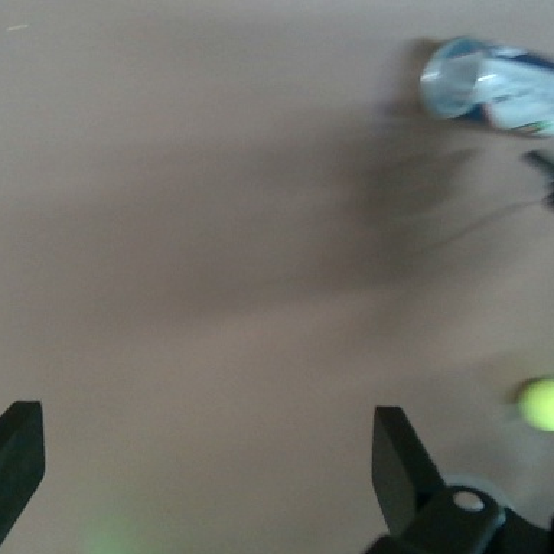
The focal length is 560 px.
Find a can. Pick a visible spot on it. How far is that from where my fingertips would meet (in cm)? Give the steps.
Where the fingertips would meet: pixel (208, 436), depth: about 16.4 cm
Can: pixel (497, 85), depth: about 45.2 cm
Forward = object depth - fingertip depth = 45.2 - 16.4 = 28.8 cm
Right of the fingertips: about 21.6 cm
Down from the fingertips: about -17.6 cm
Distance = sqrt(forward^2 + right^2 + down^2) = sqrt(28.8^2 + 21.6^2 + (-17.6)^2) = 40.1 cm
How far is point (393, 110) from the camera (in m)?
0.546
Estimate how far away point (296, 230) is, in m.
0.557
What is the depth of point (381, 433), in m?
0.140
